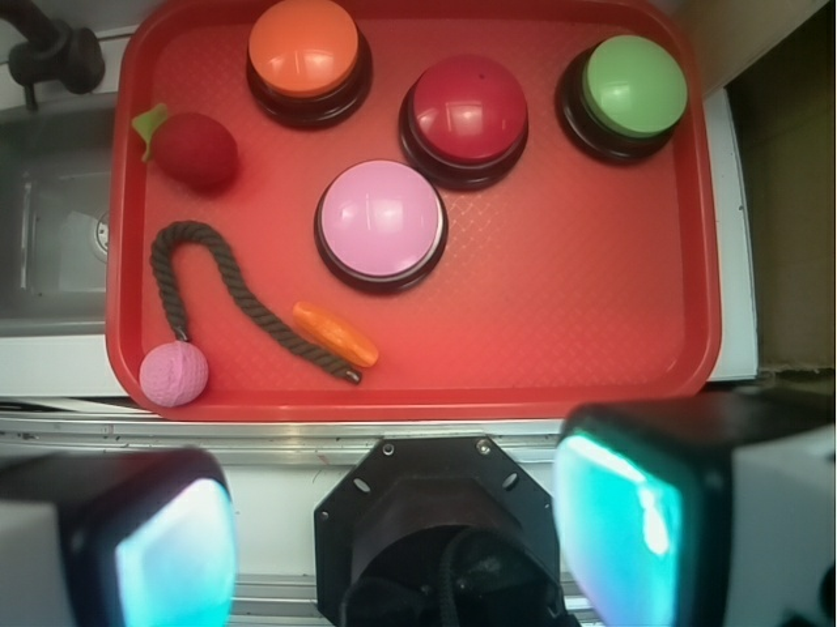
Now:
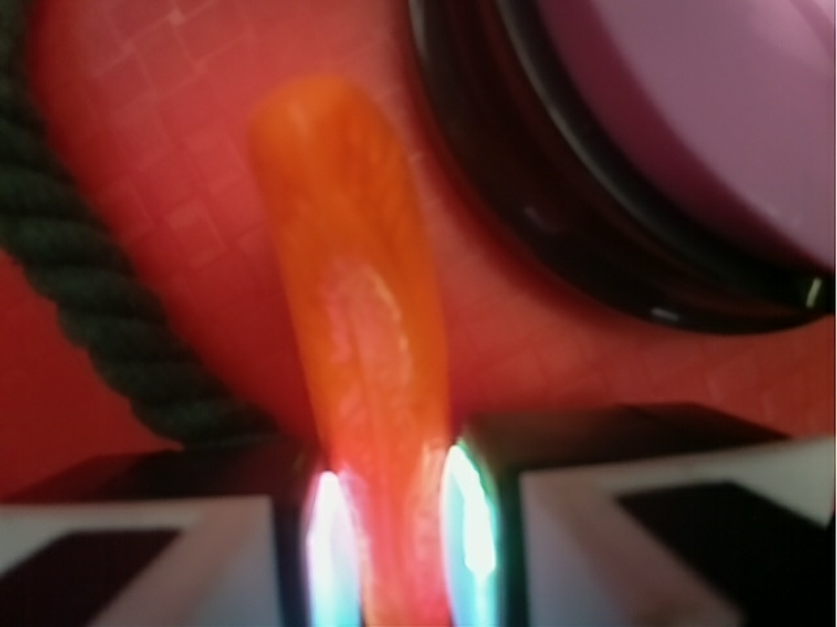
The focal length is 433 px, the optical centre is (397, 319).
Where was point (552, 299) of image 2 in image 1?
[373, 298]
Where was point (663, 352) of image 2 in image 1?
[404, 301]
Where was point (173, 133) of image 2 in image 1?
[282, 291]
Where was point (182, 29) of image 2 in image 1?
[278, 269]
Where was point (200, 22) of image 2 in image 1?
[281, 267]
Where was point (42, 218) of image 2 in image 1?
[263, 315]
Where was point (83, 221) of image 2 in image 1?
[270, 314]
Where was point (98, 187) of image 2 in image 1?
[269, 307]
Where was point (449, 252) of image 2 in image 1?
[347, 296]
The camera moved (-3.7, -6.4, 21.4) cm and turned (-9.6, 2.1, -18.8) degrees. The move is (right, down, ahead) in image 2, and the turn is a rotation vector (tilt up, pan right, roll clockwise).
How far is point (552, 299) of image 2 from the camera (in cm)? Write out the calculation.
Same point in image 1: (373, 298)
Lens distortion: small
Corrected for the turn = (373, 298) rotated by (9.6, -2.1, 18.8) degrees = (377, 216)
Shift in x = 377 - 552 = -175 px
Pixels from centre = 377 - 397 = -20 px
Depth = (focal length * move right - pixels from centre * move ahead) / shift = (433 * (-3.7) - (-20) * 21.4) / (-175) = (-1602.1 - (-428)) / (-175) = -1174.1 / (-175) = 6.7 cm
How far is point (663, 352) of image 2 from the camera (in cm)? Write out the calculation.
Same point in image 1: (404, 301)
Lens distortion: too large to triangulate
Estimated depth: about 6.7 cm
